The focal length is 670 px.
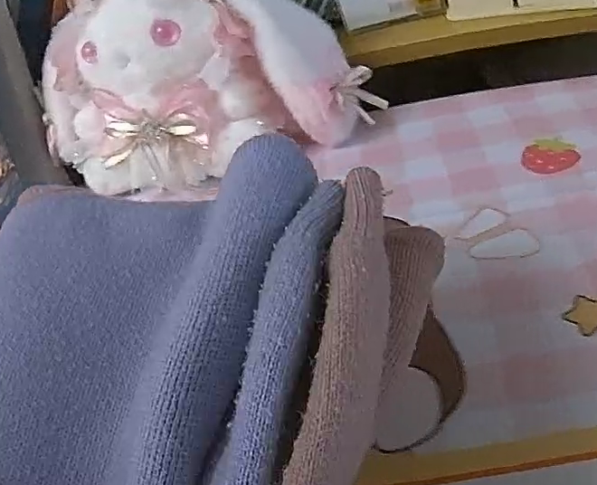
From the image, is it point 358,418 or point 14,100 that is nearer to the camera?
point 358,418

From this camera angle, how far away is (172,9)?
409mm

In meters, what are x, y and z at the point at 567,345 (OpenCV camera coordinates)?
(0.115, 0.039, 0.269)

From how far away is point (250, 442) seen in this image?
4.49 inches

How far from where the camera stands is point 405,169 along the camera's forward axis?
0.416 metres

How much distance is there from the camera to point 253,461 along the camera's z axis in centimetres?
11.2

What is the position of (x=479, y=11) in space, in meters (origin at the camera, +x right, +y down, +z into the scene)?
(0.143, -0.182, 0.492)

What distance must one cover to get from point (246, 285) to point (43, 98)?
423mm

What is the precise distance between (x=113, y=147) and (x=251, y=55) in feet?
0.404

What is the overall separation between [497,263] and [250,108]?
0.197 meters

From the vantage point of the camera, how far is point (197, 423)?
0.388 ft

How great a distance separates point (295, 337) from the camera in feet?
0.407

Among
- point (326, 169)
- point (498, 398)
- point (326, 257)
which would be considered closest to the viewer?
point (326, 257)

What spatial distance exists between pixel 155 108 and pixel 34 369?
29.4 cm

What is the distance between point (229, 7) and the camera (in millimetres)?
415

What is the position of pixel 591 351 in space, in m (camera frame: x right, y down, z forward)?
(0.123, 0.040, 0.262)

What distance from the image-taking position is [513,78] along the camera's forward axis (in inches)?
19.38

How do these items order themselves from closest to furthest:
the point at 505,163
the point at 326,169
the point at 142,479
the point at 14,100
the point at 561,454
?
1. the point at 142,479
2. the point at 561,454
3. the point at 505,163
4. the point at 326,169
5. the point at 14,100

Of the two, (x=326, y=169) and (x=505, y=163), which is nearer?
(x=505, y=163)

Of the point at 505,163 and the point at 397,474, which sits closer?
the point at 397,474

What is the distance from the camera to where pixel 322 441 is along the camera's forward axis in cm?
11.4

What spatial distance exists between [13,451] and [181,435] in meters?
0.070

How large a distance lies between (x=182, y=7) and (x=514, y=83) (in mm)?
246
